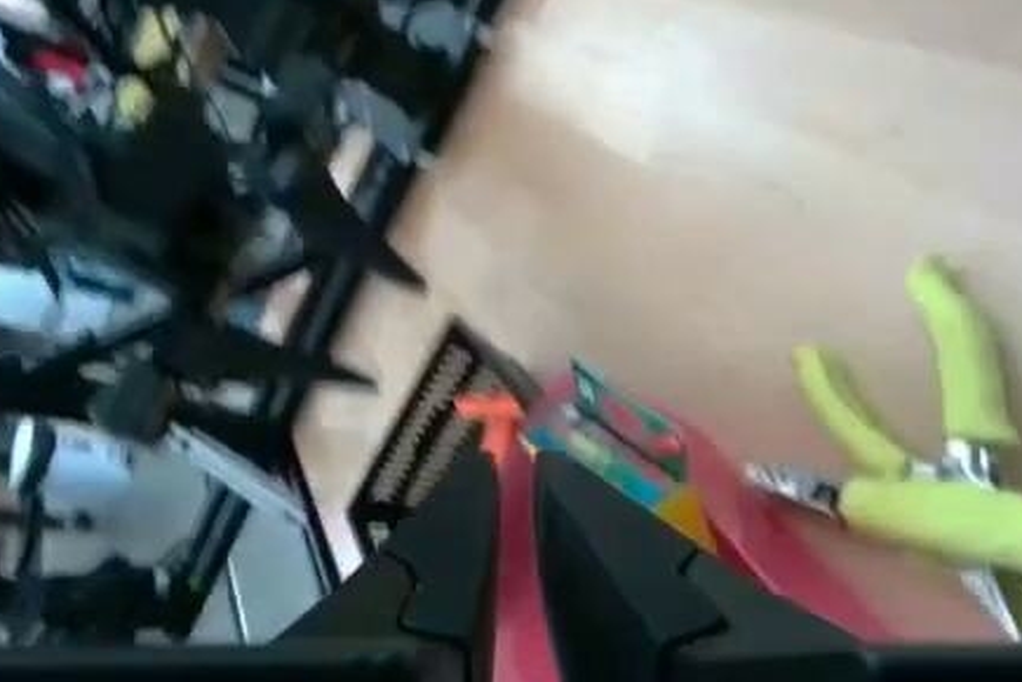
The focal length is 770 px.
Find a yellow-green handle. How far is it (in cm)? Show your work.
Position in the image: (973, 384)
Edges: (938, 359), (995, 344)
Size in pixels = √((995 - 938)² + (359 - 344)²) = 59 px
True size ≈ 1.9 cm
Depth = focal length · true size / size in pixels = 770 · 1.9 / 59 = 24.8 cm
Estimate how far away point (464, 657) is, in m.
0.060
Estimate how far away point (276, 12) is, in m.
0.528
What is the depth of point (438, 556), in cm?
7.3
